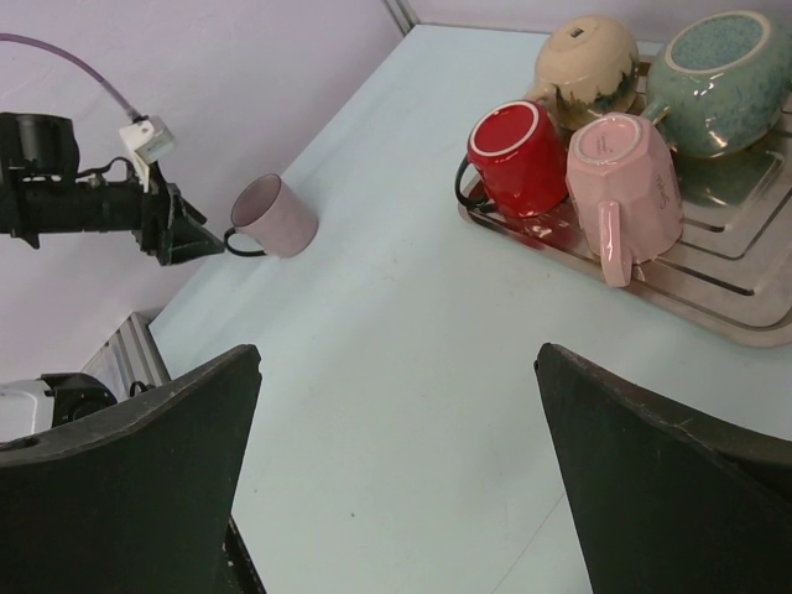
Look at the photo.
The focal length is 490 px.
left or right from the fingertips to the red mug ... right
the pink handle horizontal offset from tool tip ... right 0.17m
measured fingertip distance to the tray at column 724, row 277 ... 0.34m
forward TCP travel left to the red mug ... 0.31m
the pink handle distance along gripper axis ... 0.18m
